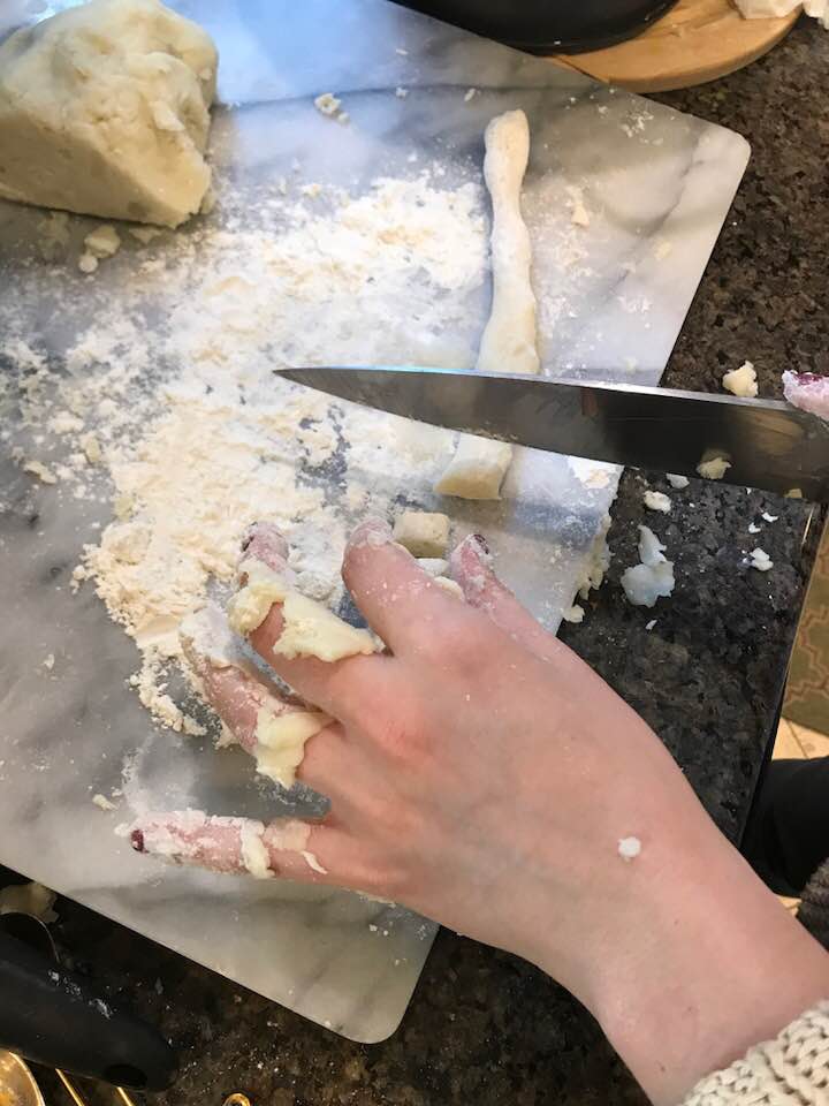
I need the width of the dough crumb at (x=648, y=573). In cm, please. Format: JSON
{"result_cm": 1.7}
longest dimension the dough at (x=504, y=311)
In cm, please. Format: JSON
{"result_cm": 14.3}
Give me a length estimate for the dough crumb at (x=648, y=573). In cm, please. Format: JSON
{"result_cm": 2.7}
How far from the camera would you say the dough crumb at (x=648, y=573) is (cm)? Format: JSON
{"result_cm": 52.6}
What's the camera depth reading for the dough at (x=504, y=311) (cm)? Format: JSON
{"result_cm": 55.4}
